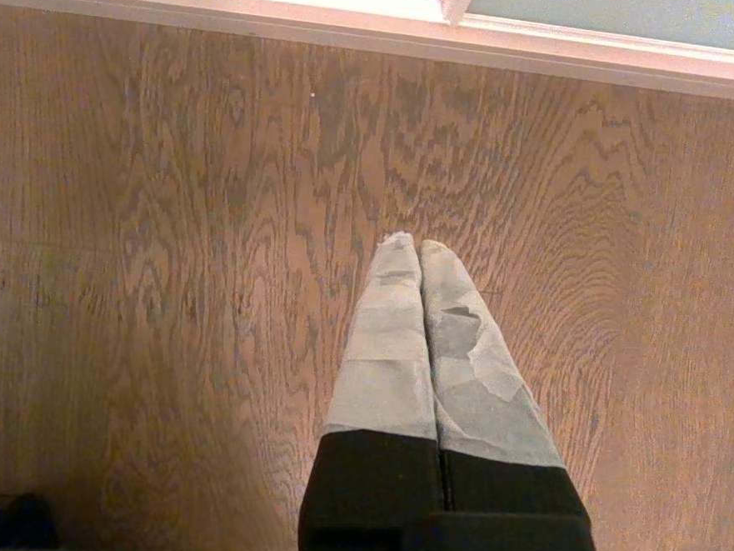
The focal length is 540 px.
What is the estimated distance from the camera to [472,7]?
41.3cm

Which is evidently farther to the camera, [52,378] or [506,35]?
[52,378]

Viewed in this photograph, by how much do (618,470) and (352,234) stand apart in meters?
0.381

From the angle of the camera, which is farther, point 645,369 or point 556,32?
point 645,369

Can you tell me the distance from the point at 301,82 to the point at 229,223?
15.1 centimetres

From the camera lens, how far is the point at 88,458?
547 mm

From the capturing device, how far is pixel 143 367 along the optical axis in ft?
1.768

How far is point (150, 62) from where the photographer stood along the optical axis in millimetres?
507

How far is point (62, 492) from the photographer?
0.550m

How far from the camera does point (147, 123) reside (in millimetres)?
513

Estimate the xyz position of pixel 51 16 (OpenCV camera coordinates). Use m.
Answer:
(-0.294, -0.241, 0.499)

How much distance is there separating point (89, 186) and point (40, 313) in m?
0.137

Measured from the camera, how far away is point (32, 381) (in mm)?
537

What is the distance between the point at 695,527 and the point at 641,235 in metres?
0.330

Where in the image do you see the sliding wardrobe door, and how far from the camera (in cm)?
(662, 14), 38.8 cm

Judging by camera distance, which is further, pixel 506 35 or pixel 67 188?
pixel 67 188

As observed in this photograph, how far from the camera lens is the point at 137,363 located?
1.766ft

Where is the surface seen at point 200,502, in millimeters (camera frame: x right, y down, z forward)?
(-175, 237, 556)
